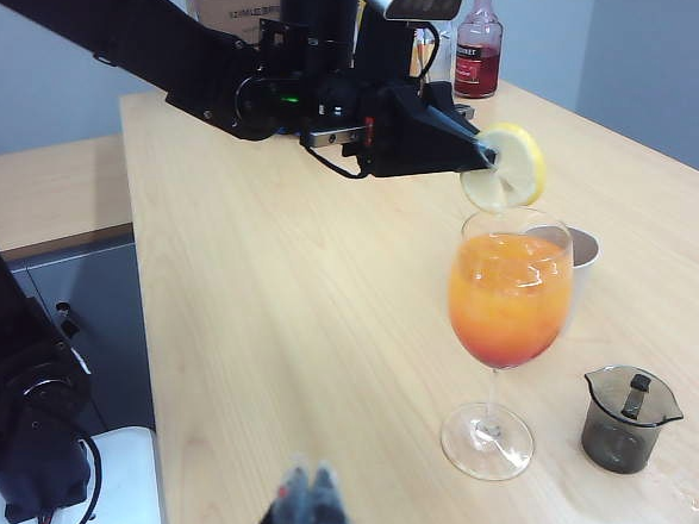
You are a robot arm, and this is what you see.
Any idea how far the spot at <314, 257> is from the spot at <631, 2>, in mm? Roughly 2152 mm
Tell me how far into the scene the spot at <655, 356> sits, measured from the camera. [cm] Roughly 50.4 cm
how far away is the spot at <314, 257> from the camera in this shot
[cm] Roughly 67.6 cm
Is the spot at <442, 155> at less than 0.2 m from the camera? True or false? False
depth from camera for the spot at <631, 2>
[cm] Roughly 215.6 cm
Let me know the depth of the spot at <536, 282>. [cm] Roughly 31.7 cm
